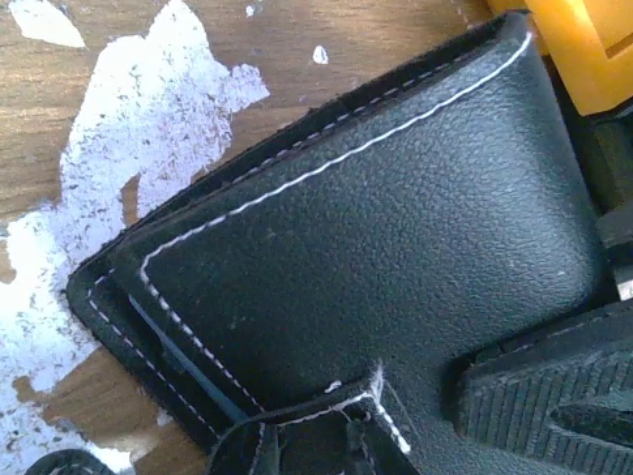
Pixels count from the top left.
- I need the actual distance from the card holder seen at <394, 234> to point <189, 221>, not the on-screen one. Report lengths in centimeters.
- roughly 2.9 cm
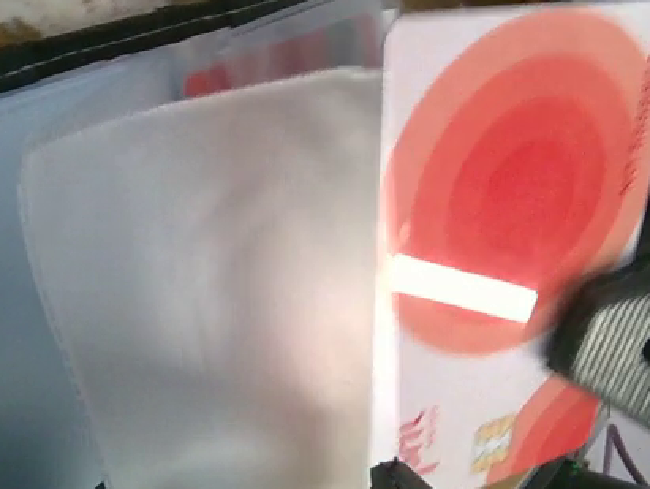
- I need the actual distance from point <464, 208> to the red-and-white credit card seen at <513, 193>, not the on-screen one. Report lengths in centimeters.
- roughly 0.9 cm
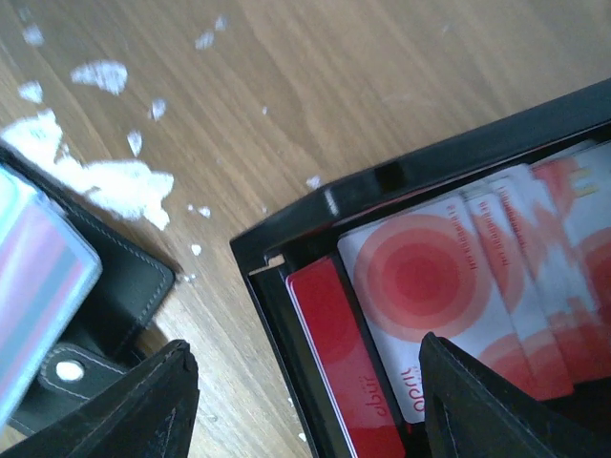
- I need the actual distance from the credit cards seen at <449, 277> to the black plastic bin seen at <382, 176>, not the on-screen one. Report lengths in centimeters.
- roughly 7.6 cm
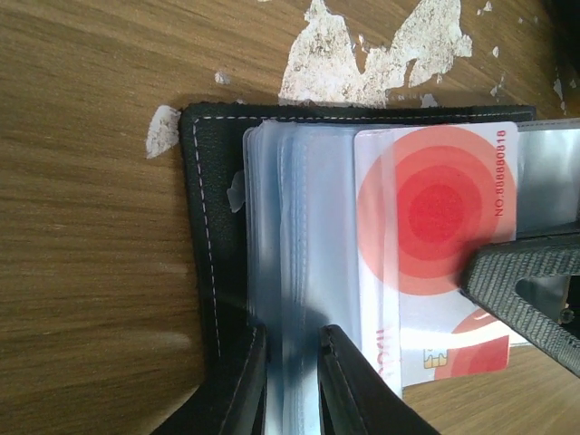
- I need the actual distance from the red-and-white credit card seen at <435, 218> to the black cover seen at <204, 227>, not the on-screen one. Report lengths in centimeters.
- roughly 6.7 cm
